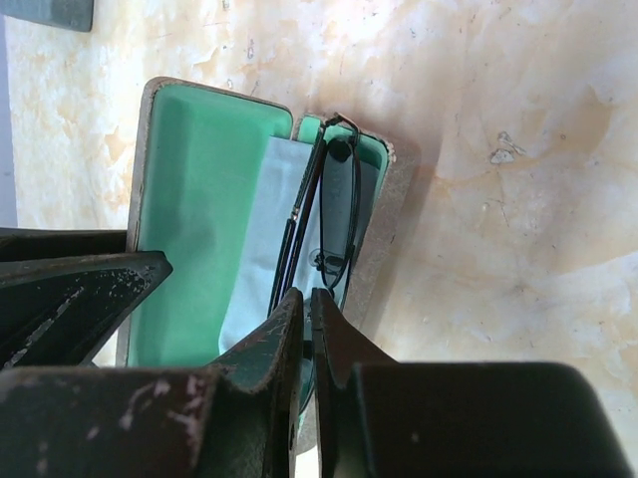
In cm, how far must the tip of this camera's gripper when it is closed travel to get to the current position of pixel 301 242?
4.5

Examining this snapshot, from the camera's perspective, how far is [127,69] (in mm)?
319

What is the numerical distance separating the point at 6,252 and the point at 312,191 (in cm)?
12.6

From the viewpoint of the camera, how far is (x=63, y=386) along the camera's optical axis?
0.032m

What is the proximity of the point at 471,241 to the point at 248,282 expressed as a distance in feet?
0.364

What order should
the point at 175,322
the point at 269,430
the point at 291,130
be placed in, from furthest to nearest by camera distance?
the point at 175,322, the point at 291,130, the point at 269,430

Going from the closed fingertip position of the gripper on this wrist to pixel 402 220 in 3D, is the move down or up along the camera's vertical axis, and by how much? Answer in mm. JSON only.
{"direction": "up", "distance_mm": 30}

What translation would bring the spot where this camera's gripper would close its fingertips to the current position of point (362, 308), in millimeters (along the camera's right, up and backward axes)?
(22, -8, -15)

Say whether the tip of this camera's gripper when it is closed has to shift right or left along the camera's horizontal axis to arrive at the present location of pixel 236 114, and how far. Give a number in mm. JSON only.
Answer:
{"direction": "left", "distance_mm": 33}

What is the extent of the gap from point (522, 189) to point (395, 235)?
56mm

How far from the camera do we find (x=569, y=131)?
0.131 m

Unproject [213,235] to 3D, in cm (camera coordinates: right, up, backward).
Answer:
(-5.3, 0.3, -19.9)

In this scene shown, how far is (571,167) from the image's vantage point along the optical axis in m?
0.131

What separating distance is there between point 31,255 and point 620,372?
0.223 meters

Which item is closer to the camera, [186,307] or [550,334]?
[550,334]

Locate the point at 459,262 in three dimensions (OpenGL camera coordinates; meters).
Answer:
(0.057, -0.008, -0.160)

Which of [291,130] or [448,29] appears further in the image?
[291,130]

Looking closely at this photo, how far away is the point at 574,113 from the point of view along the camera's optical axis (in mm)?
129

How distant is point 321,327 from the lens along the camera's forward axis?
103mm

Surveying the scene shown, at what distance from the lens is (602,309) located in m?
0.130

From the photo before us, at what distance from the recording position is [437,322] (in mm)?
168

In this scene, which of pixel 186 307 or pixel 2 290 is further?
pixel 186 307

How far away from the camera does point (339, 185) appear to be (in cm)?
17.5

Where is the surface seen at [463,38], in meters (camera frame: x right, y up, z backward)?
(0.056, 0.079, -0.149)

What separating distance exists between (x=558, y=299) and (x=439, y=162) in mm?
68

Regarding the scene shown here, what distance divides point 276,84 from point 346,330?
0.161 metres

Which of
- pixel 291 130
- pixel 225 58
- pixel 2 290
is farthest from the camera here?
pixel 225 58
